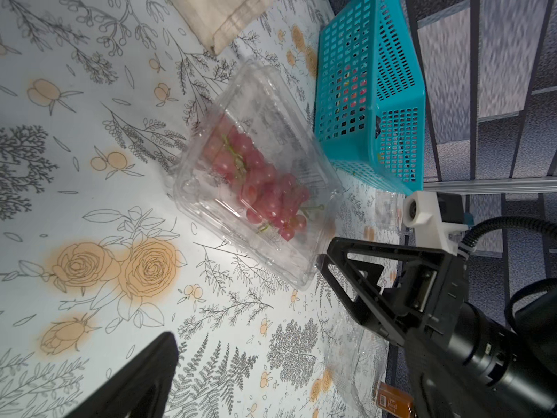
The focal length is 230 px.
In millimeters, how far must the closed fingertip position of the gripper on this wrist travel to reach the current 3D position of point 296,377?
296

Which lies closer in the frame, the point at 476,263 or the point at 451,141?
the point at 451,141

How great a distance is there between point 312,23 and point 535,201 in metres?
0.82

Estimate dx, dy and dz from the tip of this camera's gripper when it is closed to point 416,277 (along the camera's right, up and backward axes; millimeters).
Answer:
(94, 5, -69)

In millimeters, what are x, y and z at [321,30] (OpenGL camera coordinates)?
(69, 263, -366)

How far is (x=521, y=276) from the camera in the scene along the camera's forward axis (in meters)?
0.63

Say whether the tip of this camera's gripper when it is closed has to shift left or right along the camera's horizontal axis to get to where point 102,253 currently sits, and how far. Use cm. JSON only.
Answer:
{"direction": "left", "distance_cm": 12.2}

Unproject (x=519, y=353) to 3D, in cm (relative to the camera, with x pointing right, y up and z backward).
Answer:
(18.4, -10.3, -17.1)

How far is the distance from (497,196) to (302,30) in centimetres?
81.0

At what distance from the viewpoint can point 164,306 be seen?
0.634 ft

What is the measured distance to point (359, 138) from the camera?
0.938 feet

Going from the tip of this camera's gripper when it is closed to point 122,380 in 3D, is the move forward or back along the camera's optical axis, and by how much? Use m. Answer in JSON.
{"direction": "back", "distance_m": 0.026}

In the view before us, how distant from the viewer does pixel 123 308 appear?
0.17 m

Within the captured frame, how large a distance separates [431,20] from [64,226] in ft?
1.95

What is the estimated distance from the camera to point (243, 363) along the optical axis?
25.8cm

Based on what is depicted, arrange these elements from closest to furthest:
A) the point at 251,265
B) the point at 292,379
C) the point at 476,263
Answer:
1. the point at 251,265
2. the point at 292,379
3. the point at 476,263

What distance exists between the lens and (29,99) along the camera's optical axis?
0.14 meters

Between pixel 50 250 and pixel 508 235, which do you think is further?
pixel 508 235

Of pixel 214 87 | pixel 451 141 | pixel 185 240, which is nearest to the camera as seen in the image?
pixel 185 240

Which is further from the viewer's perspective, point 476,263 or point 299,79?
point 476,263

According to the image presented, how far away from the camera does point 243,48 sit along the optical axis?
254 millimetres

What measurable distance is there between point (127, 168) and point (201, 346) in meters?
0.16

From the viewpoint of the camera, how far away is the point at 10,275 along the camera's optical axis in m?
0.13

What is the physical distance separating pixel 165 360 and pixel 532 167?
972mm

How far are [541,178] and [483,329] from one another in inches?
31.84

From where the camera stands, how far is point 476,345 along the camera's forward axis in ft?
0.57

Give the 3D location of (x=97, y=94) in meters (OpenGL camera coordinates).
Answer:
(-0.119, 0.070, -0.159)
